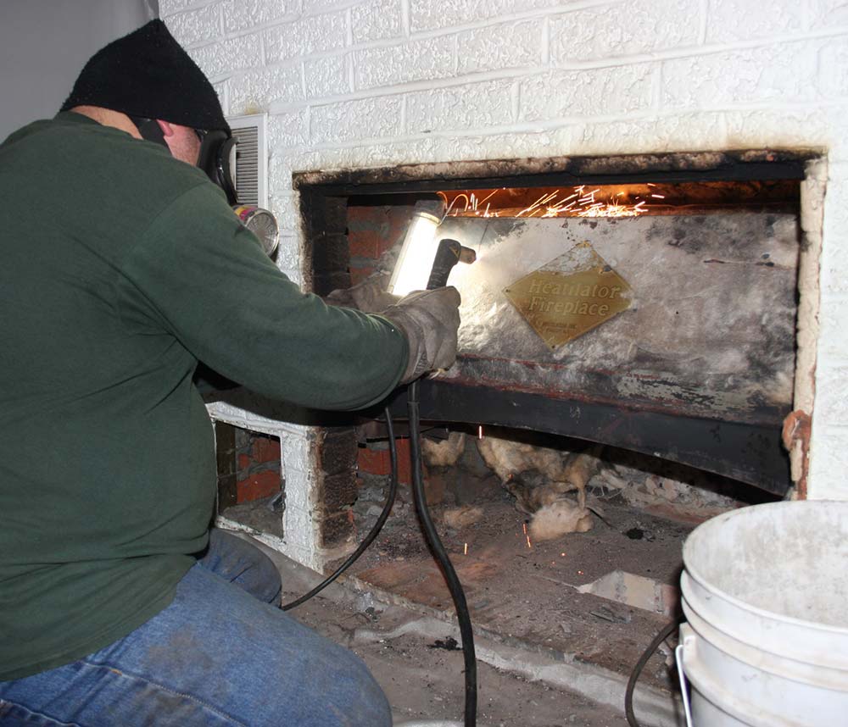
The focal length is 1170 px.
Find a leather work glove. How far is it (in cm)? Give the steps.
Location: (427, 329)
Edges: (423, 373), (431, 291)
Size in pixels = sqrt((431 - 423)^2 + (373 - 291)^2) = 82 px
Real size: about 14.4 cm
Distance from the camera = focal length * real size / size in pixels = 1170 * 14.4 / 82 = 205.5 cm
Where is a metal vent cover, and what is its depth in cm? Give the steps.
Location: (250, 158)
Edges: (248, 115), (253, 204)
Size in pixels = sqrt((253 - 248)^2 + (204 - 115)^2) = 89 px
Real size: about 19.5 cm
Distance from the camera = focal length * real size / size in pixels = 1170 * 19.5 / 89 = 256.3 cm
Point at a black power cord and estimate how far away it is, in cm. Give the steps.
Location: (443, 558)
Edges: (410, 385), (476, 724)
Size in pixels = sqrt((476 - 410)^2 + (724 - 385)^2) = 345 px
Real size: about 61.1 cm
Distance from the camera = focal length * real size / size in pixels = 1170 * 61.1 / 345 = 207.2 cm
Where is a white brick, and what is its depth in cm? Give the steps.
Location: (741, 76)
Edges: (663, 85), (812, 69)
Size in pixels = sqrt((812 - 663)^2 + (85 - 69)^2) = 150 px
Real size: about 23.3 cm
Distance from the camera = focal length * real size / size in pixels = 1170 * 23.3 / 150 = 181.7 cm
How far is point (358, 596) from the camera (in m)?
2.550
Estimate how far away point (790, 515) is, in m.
1.743
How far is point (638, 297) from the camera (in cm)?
205.6
